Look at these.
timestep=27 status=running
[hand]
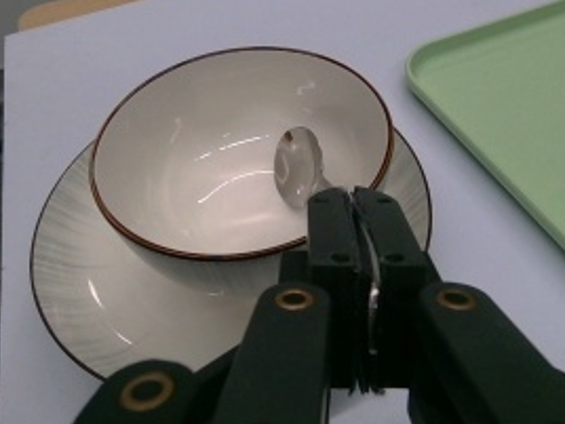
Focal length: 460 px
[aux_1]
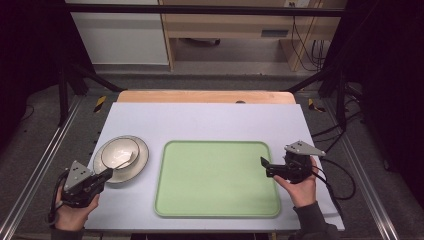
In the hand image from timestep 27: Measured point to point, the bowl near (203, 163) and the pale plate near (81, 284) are 76 mm apart.
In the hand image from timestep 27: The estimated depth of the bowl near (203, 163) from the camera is 223 mm.
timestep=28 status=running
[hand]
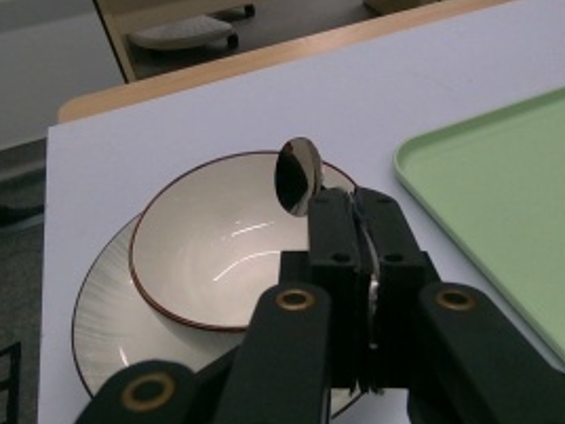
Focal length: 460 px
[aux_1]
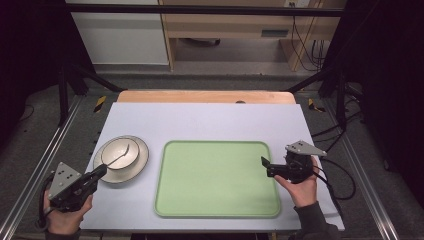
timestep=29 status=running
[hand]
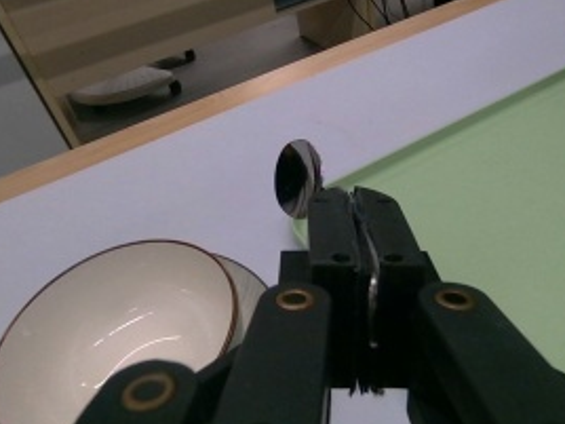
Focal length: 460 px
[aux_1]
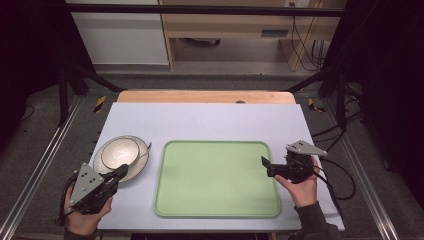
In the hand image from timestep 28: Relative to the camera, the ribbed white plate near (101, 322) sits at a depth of 248 mm.
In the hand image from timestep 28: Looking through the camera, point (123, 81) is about 1416 mm away.
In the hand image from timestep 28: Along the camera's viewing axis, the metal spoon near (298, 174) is 188 mm out.
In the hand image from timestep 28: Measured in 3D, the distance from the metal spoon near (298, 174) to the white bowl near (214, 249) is 96 mm.
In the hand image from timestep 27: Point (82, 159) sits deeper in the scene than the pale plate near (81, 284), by 34 mm.
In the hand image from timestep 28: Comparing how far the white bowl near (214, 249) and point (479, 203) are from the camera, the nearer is the white bowl near (214, 249).
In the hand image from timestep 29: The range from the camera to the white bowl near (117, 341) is 264 mm.
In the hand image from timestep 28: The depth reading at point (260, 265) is 269 mm.
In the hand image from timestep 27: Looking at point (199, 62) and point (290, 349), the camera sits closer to point (290, 349).
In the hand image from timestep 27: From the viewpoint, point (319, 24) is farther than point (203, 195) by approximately 125 mm.
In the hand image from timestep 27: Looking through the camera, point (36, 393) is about 199 mm away.
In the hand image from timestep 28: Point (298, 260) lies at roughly 94 mm from the camera.
